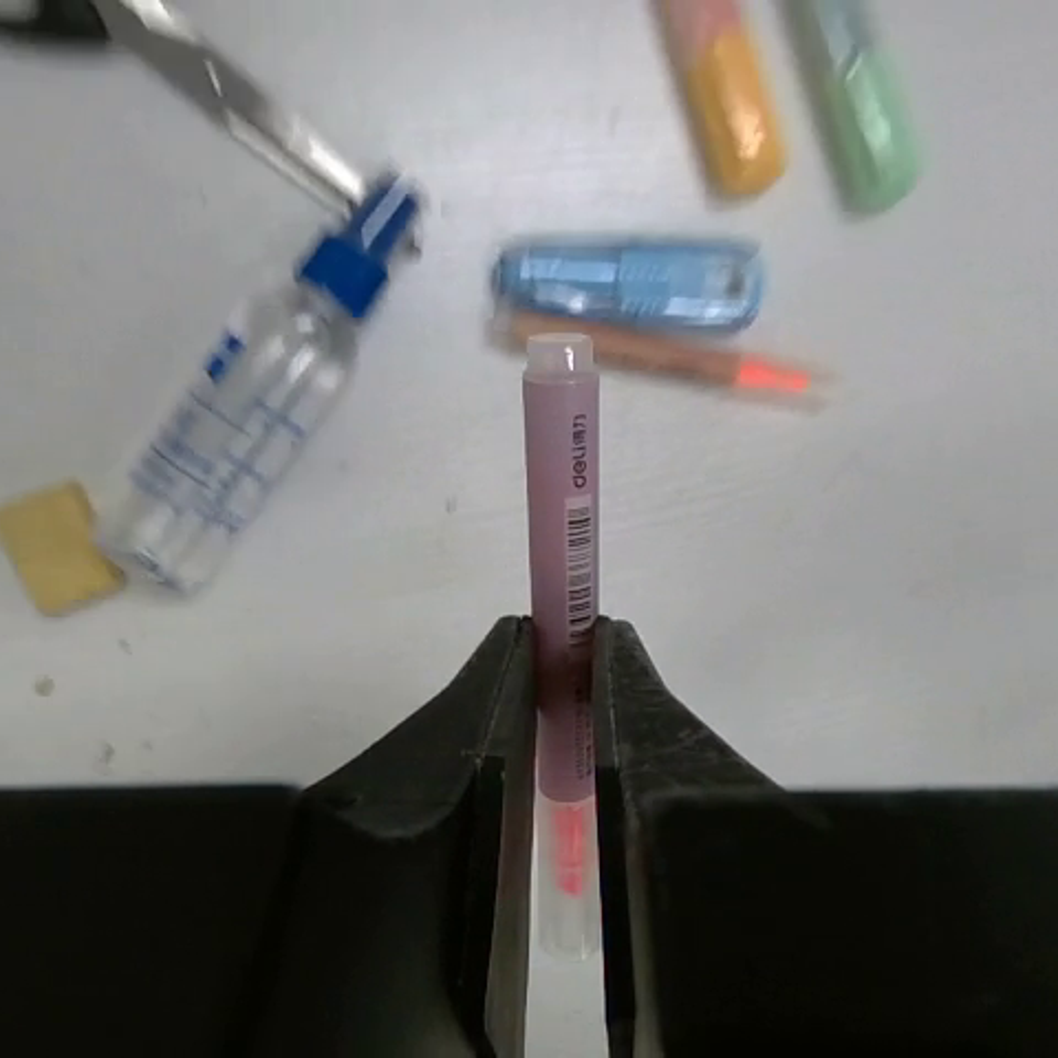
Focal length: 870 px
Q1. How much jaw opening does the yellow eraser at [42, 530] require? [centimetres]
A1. Around 2.3 centimetres.

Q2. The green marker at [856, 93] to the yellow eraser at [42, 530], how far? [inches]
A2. Around 11.0 inches.

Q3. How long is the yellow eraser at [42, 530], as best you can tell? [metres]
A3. Around 0.033 metres.

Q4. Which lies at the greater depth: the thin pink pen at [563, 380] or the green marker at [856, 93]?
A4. The green marker.

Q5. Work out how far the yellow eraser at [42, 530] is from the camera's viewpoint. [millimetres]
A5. Around 238 millimetres.

